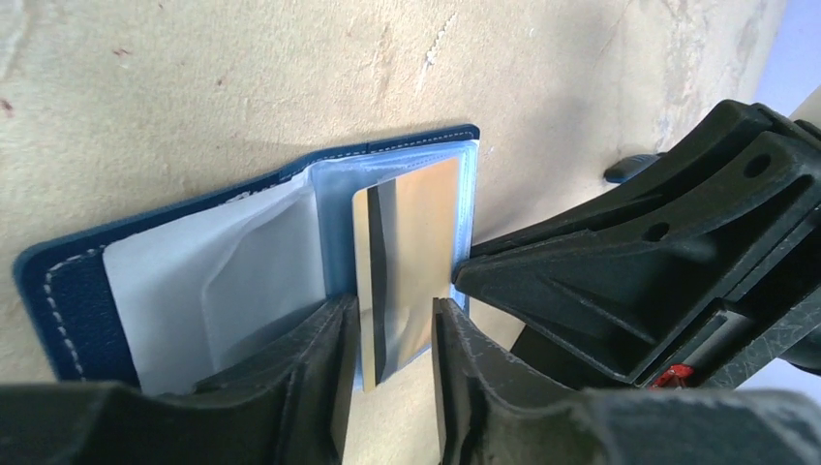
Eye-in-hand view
**sideways move needed to align with the gold card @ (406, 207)? (in centimetres)**
0.4 cm right.

**How much more forward travel do the fingers need to be level with the gold card? (in centimetres)**
Around 3.2 cm.

